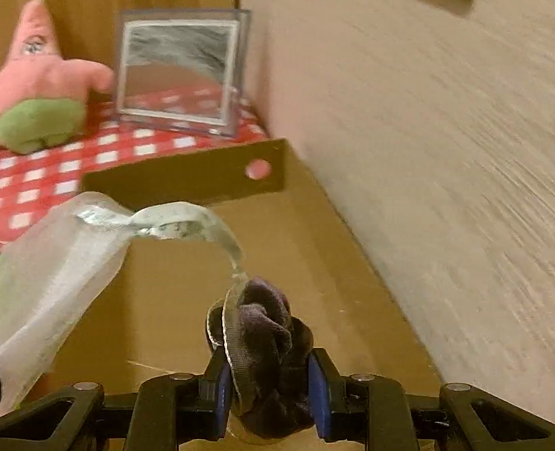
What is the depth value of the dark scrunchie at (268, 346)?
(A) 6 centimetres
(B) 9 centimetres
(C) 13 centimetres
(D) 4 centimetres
(C) 13 centimetres

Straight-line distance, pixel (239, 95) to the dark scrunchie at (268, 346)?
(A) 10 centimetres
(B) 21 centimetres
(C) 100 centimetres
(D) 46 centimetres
(D) 46 centimetres

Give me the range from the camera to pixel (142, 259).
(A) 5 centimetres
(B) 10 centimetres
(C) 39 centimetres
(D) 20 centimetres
(C) 39 centimetres

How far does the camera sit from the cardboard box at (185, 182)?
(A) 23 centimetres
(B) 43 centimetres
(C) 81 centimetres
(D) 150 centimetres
(B) 43 centimetres

